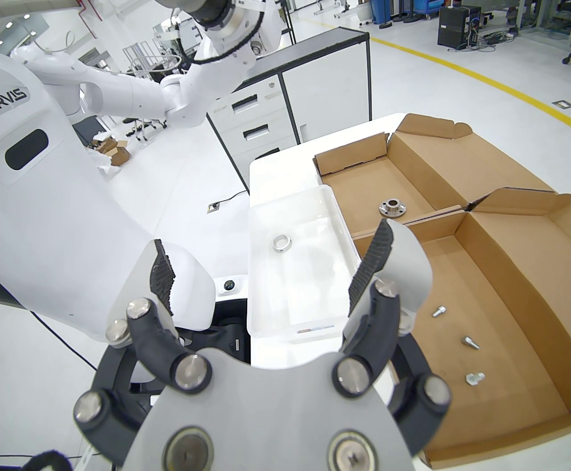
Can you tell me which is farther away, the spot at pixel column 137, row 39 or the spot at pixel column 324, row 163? spot at pixel column 137, row 39
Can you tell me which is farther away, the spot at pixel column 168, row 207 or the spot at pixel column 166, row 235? spot at pixel column 168, row 207
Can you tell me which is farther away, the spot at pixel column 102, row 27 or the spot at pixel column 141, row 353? spot at pixel column 102, row 27
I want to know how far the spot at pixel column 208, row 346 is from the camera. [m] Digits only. 0.46
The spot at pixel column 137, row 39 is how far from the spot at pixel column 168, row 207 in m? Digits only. 4.57
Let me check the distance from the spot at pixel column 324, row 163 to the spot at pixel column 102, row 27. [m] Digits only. 6.49
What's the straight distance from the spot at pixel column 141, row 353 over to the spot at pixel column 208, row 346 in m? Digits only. 0.47
